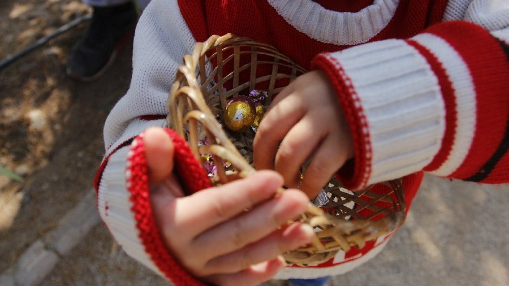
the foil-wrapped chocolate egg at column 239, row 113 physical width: 2 centimeters
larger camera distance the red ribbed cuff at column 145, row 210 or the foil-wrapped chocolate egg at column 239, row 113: The foil-wrapped chocolate egg
